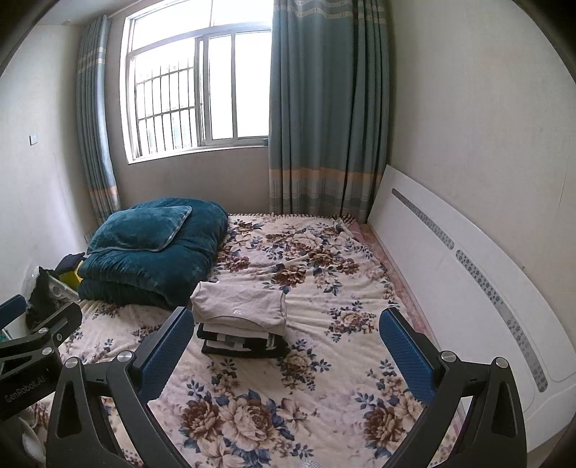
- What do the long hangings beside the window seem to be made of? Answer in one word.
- Fabric
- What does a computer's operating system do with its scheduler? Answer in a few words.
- Decides which process runs next
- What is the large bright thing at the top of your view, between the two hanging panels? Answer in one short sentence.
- It is a window with light coming through it.
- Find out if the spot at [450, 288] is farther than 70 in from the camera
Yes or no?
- no
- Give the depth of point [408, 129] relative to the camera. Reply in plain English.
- 43.6 in.
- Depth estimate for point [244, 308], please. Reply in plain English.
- It's roughly 26.6 in from the lens.
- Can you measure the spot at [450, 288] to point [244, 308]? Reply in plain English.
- Around 32.0 in, point to point.
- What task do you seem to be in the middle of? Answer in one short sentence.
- I seem to be tidying up a bed.
